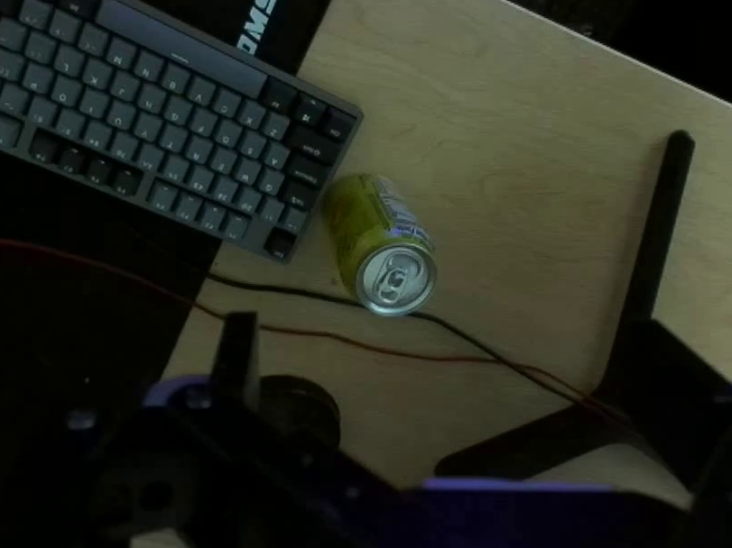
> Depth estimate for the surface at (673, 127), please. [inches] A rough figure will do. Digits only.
22
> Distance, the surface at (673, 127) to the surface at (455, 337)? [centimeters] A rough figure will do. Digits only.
25
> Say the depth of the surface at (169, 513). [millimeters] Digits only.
114
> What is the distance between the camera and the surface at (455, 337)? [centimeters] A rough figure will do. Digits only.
61
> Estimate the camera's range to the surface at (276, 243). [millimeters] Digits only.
512
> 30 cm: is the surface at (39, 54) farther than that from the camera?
Yes
